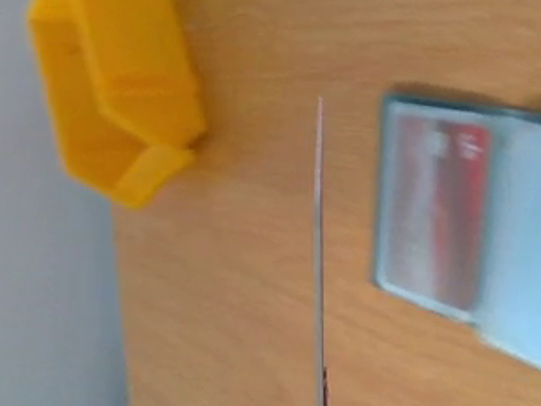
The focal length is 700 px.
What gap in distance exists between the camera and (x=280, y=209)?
17.94 inches

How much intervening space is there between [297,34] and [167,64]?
138mm

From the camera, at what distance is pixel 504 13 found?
292 millimetres

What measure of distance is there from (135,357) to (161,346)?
0.248 ft

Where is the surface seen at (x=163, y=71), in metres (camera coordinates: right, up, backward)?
(-0.076, 0.093, -0.517)

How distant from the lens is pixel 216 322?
0.555 m

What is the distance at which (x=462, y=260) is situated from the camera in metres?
0.311

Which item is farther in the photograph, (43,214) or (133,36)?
(43,214)

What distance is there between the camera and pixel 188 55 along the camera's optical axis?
0.534m

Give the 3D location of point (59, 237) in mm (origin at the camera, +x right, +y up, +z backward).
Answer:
(-229, -39, -773)

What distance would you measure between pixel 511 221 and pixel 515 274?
22mm

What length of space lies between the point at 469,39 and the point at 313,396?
0.251m

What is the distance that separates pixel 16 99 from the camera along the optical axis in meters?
0.735

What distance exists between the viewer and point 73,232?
0.781 m

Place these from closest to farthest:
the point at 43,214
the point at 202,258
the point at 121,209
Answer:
the point at 202,258 < the point at 121,209 < the point at 43,214

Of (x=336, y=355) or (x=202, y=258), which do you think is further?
(x=202, y=258)

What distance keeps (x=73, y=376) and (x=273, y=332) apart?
1.341 ft

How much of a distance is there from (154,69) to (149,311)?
260 mm

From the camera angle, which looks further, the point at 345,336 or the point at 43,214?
the point at 43,214

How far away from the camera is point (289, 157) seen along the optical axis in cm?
44.0

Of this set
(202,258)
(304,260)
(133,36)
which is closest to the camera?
(304,260)

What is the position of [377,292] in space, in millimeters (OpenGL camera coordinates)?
(60, -50, -382)

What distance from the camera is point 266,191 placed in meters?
0.468
